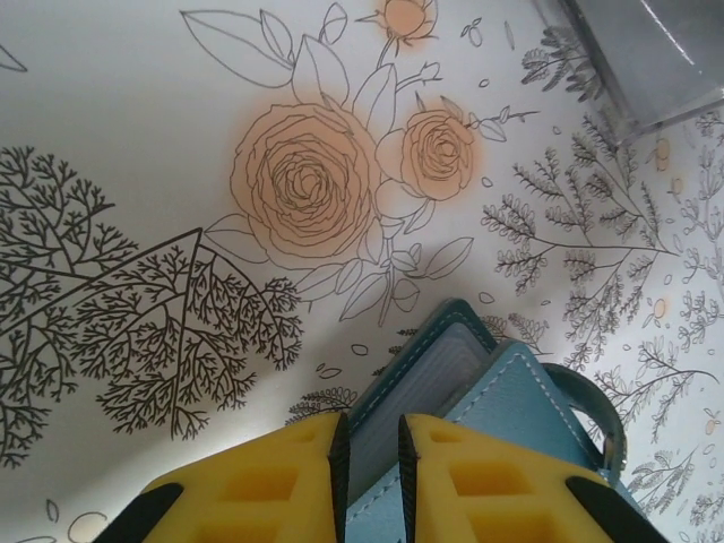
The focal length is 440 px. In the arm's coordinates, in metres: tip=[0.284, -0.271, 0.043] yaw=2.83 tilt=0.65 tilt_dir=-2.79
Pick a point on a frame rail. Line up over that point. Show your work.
Frame rail: pixel (634, 57)
Where the gripper would land: (321, 396)
Gap right in the picture ≈ 0.106 m
Gap up in the picture ≈ 0.100 m
Picture right, in the arm's axes = (cos(yaw), sin(yaw)) = (cos(2.83), sin(2.83)) = (-0.952, 0.307)
Picture up, in the arm's axes = (-sin(yaw), cos(yaw)) = (-0.307, -0.952)
Move = gap right × picture right + gap up × picture up = 0.106 × (-0.952, 0.307) + 0.100 × (-0.307, -0.952) = (-0.132, -0.063) m
New position = tip + move = (0.284, -0.271) + (-0.132, -0.063) = (0.152, -0.334) m
Length of the move = √((-0.132)² + (-0.063)²) = 0.146 m
Lined up before moving (within 0.02 m)? 0.146 ≥ 0.02, so no
